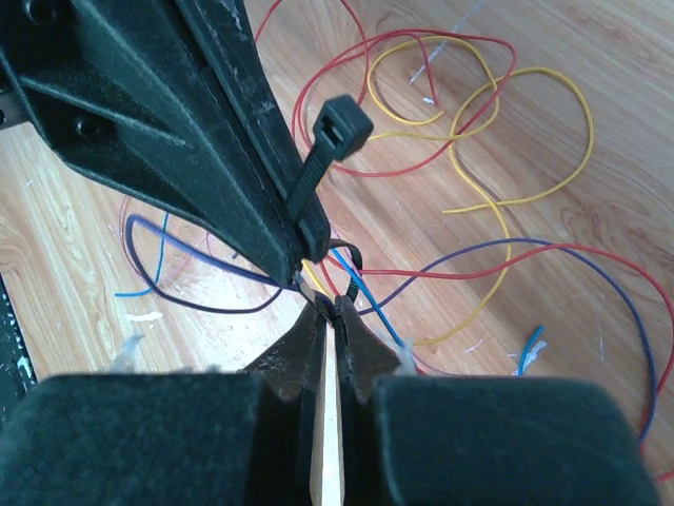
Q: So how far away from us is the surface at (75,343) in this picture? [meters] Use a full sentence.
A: The surface at (75,343) appears at a camera distance of 0.311 meters.
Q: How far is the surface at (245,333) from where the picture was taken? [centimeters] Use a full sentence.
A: The camera sees the surface at (245,333) at a depth of 26.1 centimeters.
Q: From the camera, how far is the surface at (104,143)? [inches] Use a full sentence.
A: The surface at (104,143) appears at a camera distance of 4.5 inches.
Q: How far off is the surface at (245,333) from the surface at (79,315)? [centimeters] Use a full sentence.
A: From the surface at (79,315) to the surface at (245,333) it is 15.1 centimeters.
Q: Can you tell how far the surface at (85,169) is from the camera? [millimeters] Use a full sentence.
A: The range from the camera to the surface at (85,169) is 109 millimeters.
